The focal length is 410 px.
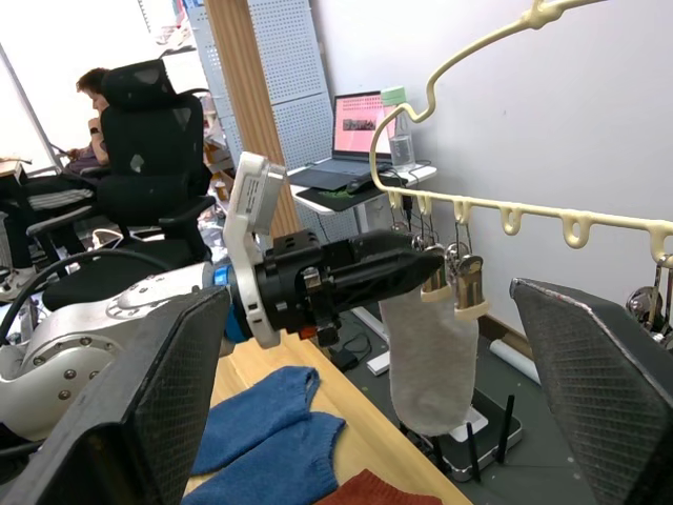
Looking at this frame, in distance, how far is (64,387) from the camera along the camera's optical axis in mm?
227

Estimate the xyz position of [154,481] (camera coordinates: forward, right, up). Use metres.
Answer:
(0.065, -0.030, -0.037)

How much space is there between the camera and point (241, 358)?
1.848ft

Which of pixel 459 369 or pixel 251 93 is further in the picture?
pixel 251 93

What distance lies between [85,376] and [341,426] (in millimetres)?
263

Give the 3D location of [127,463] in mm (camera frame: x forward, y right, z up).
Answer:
(61, -31, -32)

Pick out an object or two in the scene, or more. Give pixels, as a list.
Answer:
- black office chair [159,157]

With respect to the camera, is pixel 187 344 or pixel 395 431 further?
pixel 395 431

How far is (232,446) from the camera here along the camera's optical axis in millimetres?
420

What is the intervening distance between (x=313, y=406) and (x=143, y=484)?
0.42 metres

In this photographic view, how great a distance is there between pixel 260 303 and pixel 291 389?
0.26 m

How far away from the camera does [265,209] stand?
0.25m

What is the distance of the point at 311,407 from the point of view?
0.46 metres

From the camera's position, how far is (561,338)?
85 mm

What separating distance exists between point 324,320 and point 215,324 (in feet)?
0.53

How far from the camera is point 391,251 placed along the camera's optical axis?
0.26 metres

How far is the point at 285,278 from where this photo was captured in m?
0.25

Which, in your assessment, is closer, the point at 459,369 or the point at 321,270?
the point at 321,270
